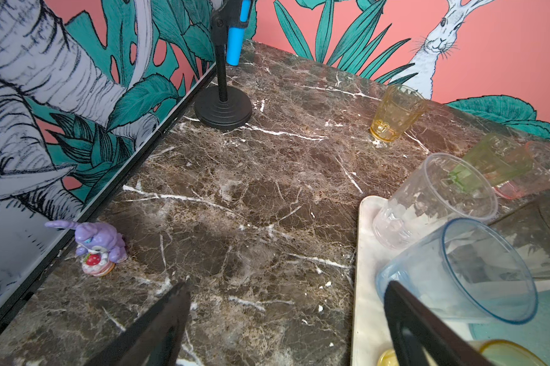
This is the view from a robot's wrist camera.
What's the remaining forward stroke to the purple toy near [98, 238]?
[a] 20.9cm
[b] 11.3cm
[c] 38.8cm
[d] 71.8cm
[b]
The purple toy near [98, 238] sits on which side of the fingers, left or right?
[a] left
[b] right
[a]
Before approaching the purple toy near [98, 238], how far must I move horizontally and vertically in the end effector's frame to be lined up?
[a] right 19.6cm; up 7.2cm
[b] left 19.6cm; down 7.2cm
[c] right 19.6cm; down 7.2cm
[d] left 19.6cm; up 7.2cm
[b]
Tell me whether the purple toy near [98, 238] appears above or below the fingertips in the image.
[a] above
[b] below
[a]
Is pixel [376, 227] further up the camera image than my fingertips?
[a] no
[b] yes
[b]
